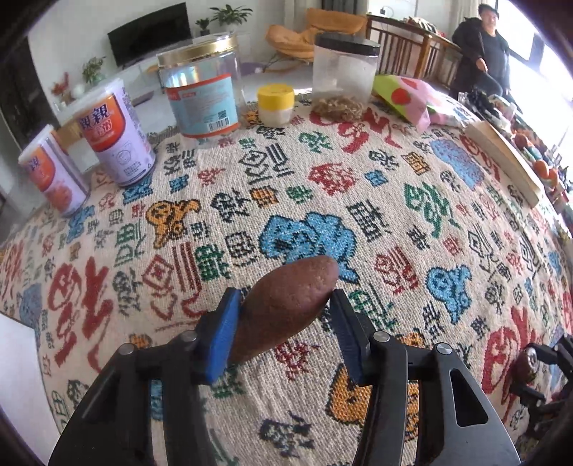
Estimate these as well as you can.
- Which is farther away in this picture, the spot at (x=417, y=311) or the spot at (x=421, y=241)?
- The spot at (x=421, y=241).
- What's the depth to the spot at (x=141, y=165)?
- ~0.206 m.
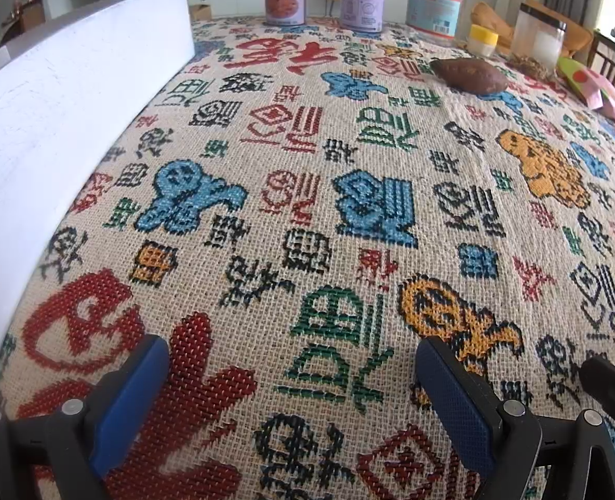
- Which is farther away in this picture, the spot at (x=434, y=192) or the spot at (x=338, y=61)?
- The spot at (x=338, y=61).
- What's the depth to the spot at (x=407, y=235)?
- ~0.152 m.
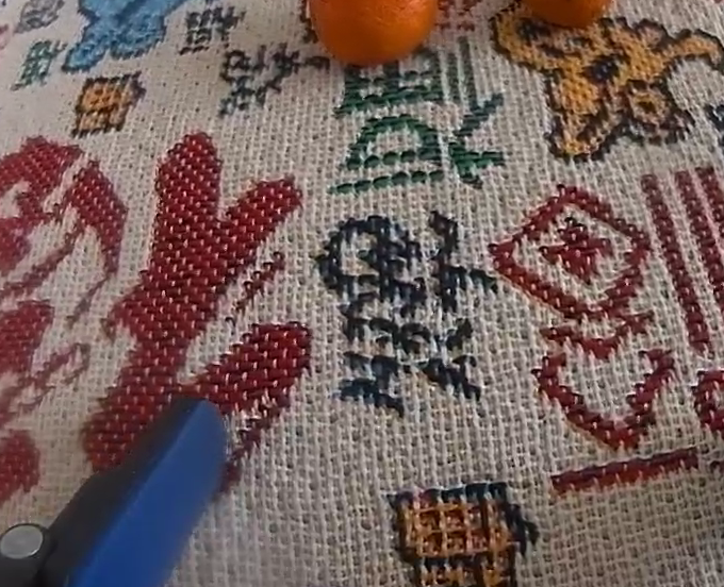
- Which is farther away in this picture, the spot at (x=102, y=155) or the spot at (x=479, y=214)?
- The spot at (x=102, y=155).
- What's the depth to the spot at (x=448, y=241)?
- ~0.134 m.
